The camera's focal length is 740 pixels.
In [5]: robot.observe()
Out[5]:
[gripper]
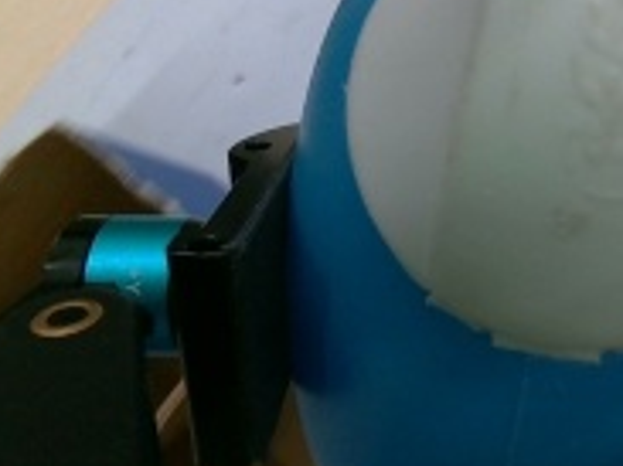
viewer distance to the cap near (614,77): 5.5 cm
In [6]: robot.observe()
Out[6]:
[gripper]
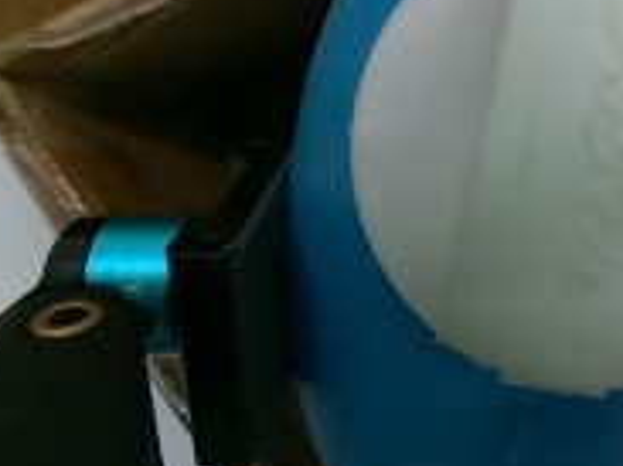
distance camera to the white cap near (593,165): 5.6 cm
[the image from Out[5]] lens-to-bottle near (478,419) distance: 7.9 cm
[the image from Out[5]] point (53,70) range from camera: 46.1 cm
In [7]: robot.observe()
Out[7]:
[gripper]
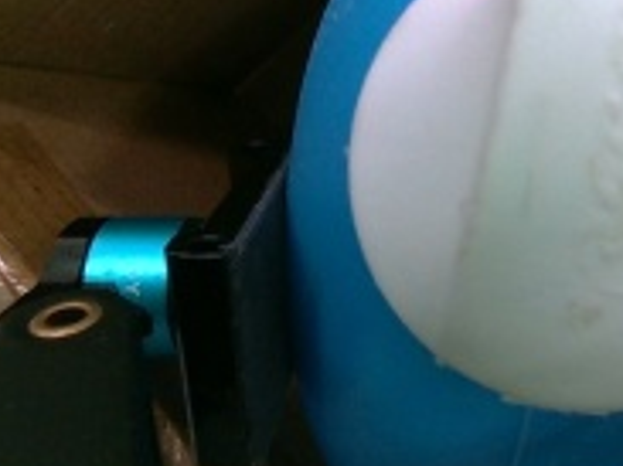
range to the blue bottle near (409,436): 8.2 cm
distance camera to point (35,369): 6.8 cm
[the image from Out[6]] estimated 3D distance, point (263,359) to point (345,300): 1.1 cm
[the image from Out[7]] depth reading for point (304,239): 8.5 cm
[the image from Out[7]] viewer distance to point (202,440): 8.3 cm
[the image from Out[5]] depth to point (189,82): 44.5 cm
